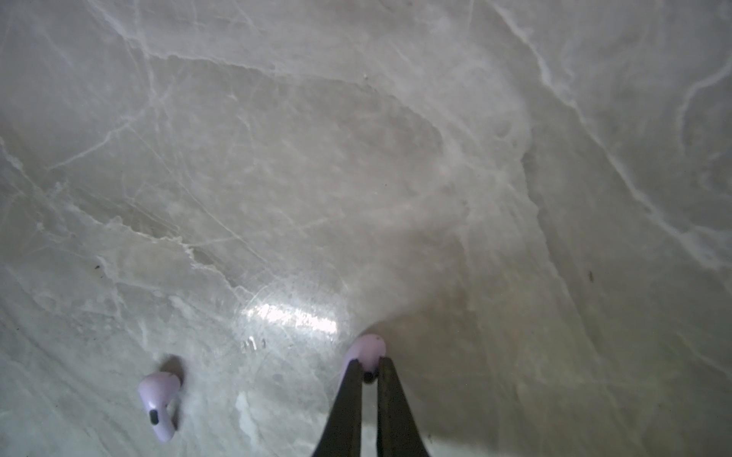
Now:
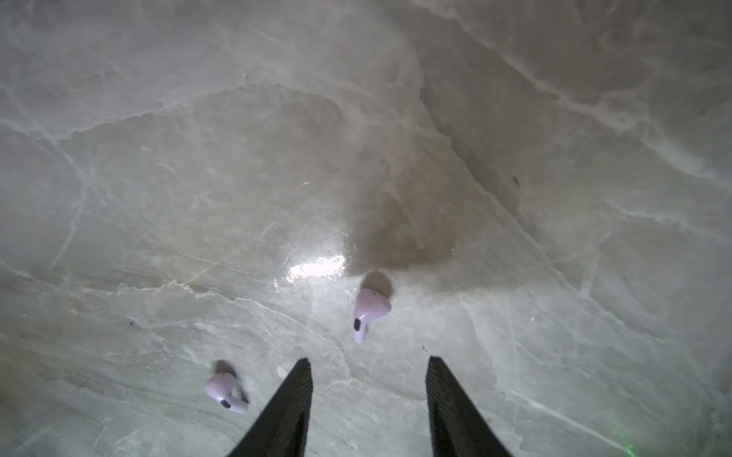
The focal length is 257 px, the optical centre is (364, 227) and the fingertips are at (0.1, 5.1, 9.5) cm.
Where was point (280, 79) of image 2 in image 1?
[397, 92]
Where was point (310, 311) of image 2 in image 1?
[314, 335]
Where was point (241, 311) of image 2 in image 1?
[234, 303]
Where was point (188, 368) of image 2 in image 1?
[128, 351]
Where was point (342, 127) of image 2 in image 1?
[437, 156]
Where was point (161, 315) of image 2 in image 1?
[139, 271]
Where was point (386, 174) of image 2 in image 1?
[462, 217]
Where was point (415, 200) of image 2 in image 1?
[482, 255]
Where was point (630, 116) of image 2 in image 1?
[716, 256]
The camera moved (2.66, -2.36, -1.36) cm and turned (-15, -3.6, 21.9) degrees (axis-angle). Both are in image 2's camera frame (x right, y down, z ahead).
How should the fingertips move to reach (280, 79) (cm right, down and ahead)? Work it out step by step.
Match in image 1: (397, 92)
Lens distortion: small
Without the rotation = (397, 92) rotated by (15, 3.6, -21.9) degrees = (343, -16)
Parallax in y = -16 − 79 = -95 px
Pixels from centre = -16 − 227 = -243 px
Depth = (focal length × move down − pixels from centre × move ahead) / parallax = (257 × (-2.36) − (-243) × (-1.36)) / (-95) = (-606.52 − 330.48) / (-95) = -937 / (-95) = 9.9 cm
Right of the camera ≈ -3.2 cm
Down from the camera ≈ -5.3 cm
Offset = (right, down, depth) − fingertips = (-3.2, -5.3, 9.9) − (0.1, 5.1, 9.5) = (-3.3, -10.4, 0.4) cm
Would the fingertips close on that exact spot? no
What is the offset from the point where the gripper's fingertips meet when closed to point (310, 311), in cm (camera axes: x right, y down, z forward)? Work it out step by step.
Match in image 1: (314, 335)
Lens distortion: small
Without the rotation = (314, 335) rotated by (15, 3.6, -21.9) degrees = (362, 270)
Parallax in x = 362 − 310 = 52 px
Pixels from centre = 362 − 364 = -2 px
Depth = (focal length × move right − pixels from centre × move ahead) / parallax = (257 × 2.66 − (-2) × (-1.36)) / 52 = (683.62 − 2.72) / 52 = 680.9 / 52 = 13.1 cm
Right of the camera ≈ -2.8 cm
Down from the camera ≈ 4.0 cm
Offset = (right, down, depth) − fingertips = (-2.8, 4.0, 13.1) − (0.1, 5.1, 9.5) = (-2.9, -1.1, 3.6) cm
Would the fingertips close on that exact spot? no
